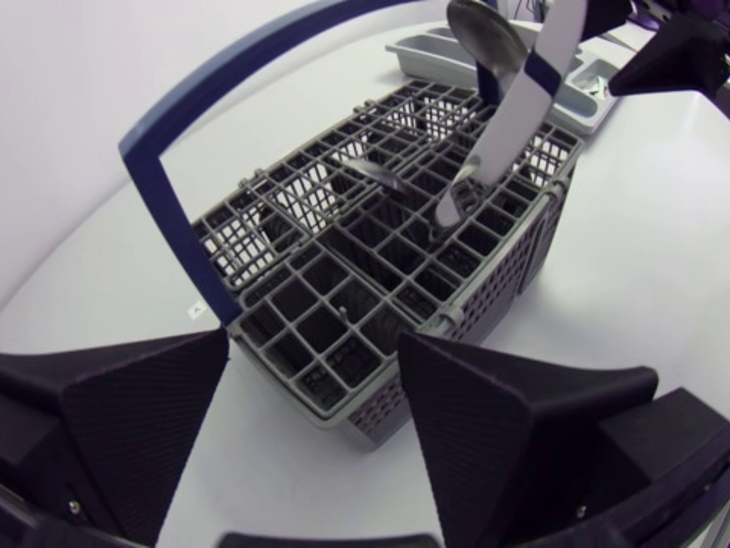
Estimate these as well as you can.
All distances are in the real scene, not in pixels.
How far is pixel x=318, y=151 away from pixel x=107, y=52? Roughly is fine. Roughly 490 millimeters.
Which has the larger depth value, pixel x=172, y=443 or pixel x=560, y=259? Pixel x=560, y=259.
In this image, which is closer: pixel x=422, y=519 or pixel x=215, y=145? Pixel x=422, y=519.
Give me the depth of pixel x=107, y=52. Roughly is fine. Roughly 352 millimeters.
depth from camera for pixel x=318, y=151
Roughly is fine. Roughly 212 millimeters.
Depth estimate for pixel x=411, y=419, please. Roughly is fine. Roughly 219 millimeters.
